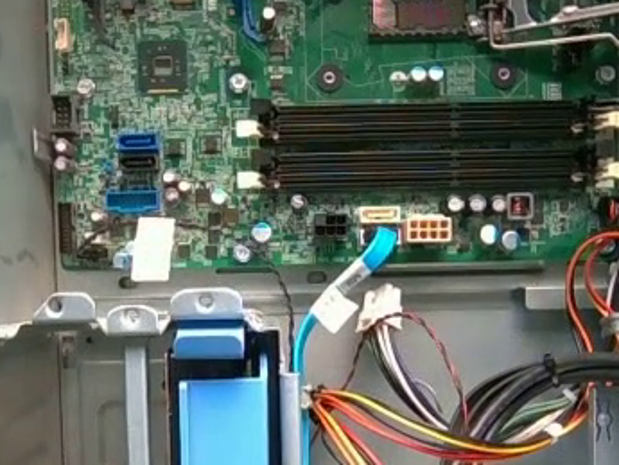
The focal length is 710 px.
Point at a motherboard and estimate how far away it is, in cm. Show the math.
Position in the image: (286, 81)
Edge pixels: (52, 81), (618, 81)
Size in pixels = 618 - 52 = 566 px
Physical size ~ 24.5 cm
Depth = focal length * physical size / size in pixels = 710 * 24.5 / 566 = 30.7 cm
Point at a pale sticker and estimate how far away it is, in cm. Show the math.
Position in the image: (153, 230)
Edge pixels: (150, 280), (155, 217)
Size in pixels = sqrt((155 - 150)**2 + (280 - 217)**2) = 63 px
Physical size ~ 2.3 cm
Depth = focal length * physical size / size in pixels = 710 * 2.3 / 63 = 25.9 cm
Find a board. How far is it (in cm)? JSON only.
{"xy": [146, 65], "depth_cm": 30.5}
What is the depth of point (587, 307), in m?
0.312
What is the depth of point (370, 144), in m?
0.305
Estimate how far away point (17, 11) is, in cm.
27.3
